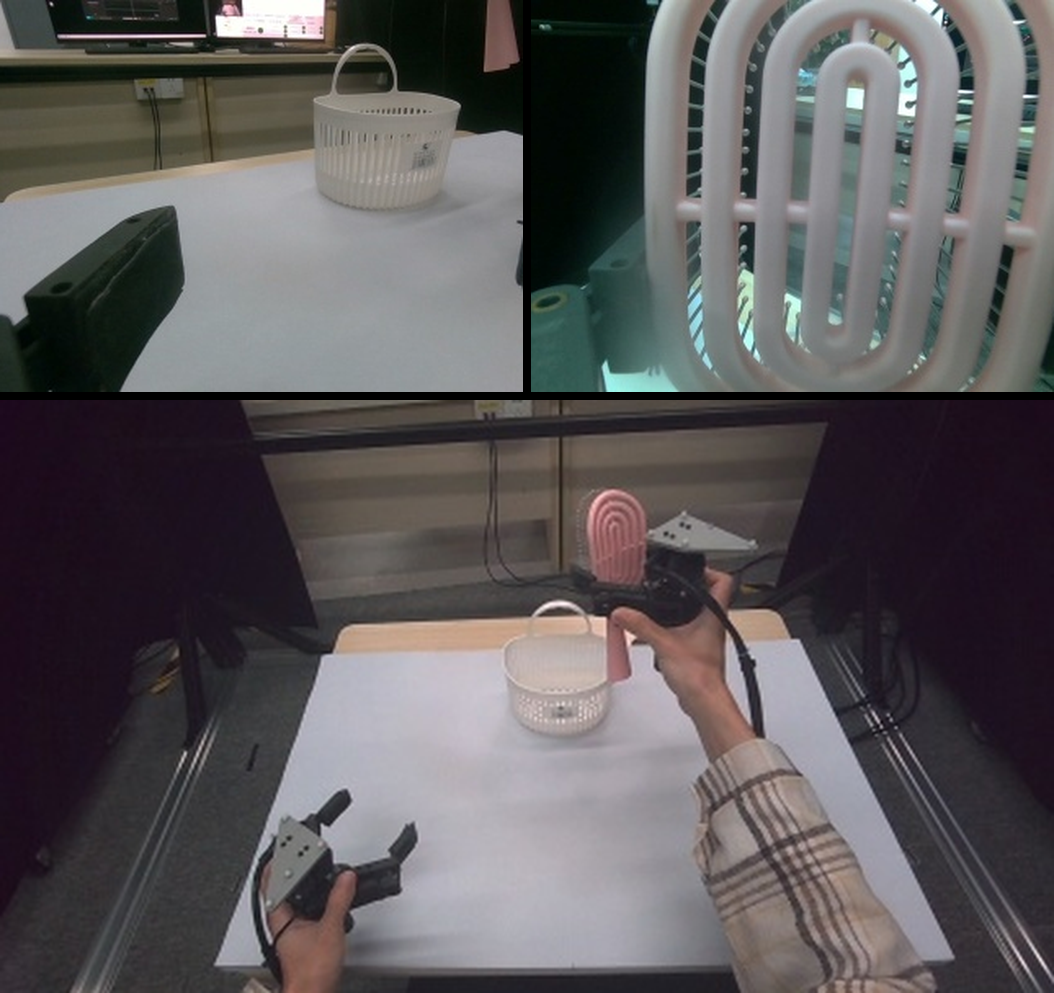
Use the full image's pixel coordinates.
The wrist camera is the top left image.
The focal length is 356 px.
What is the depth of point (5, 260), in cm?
27.5
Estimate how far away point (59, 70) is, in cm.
118.9
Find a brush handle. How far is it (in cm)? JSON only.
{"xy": [500, 36], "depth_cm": 32.4}
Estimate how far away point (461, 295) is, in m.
0.25
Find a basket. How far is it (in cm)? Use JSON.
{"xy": [386, 147], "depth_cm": 33.5}
